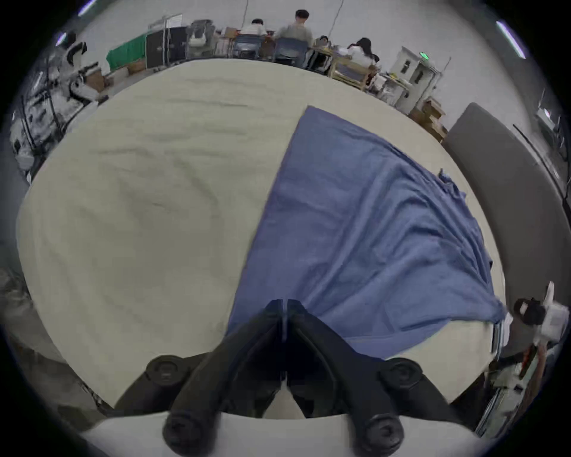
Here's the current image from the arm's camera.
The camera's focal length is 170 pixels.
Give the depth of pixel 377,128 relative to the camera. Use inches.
16.0 in
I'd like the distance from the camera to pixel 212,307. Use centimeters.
12.5 cm
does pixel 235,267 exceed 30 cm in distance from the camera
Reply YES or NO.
NO
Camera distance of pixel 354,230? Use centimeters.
19.2 cm
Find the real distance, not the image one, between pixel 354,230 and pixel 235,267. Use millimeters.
140 mm
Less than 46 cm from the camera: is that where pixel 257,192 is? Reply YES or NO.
YES
